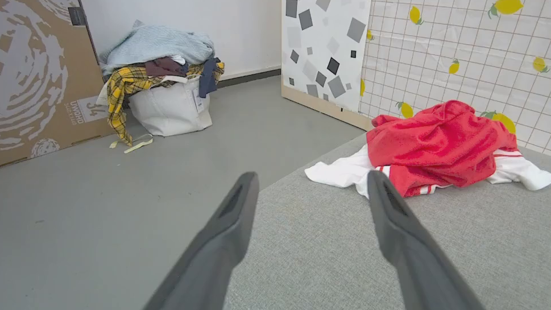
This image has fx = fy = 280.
Input: The point at 93,217 or the point at 321,91: which one is nearer the camera? Answer in a sentence.
Output: The point at 93,217 is nearer the lens.
Input: i need the depth for the point at 197,123
Measure in meters. Answer in a sentence.
Output: It's 1.35 m away.
Input: Length of the straight line joining the point at 94,73 and the point at 197,123 (meters)? Tell me briefly.
Output: Around 0.44 m, point to point.
Input: how far between the point at 321,91 and the point at 36,226
Measure in meters. Answer in a sentence.
Output: My estimate is 1.23 m.
Input: what is distance of the point at 256,5 to the camera
Measure in meters. Tell me briefly.
Output: Estimated at 1.77 m.
Input: In this picture, how far from the camera is the point at 36,226 (meters)? Tell me briefly.
Output: 0.86 m.
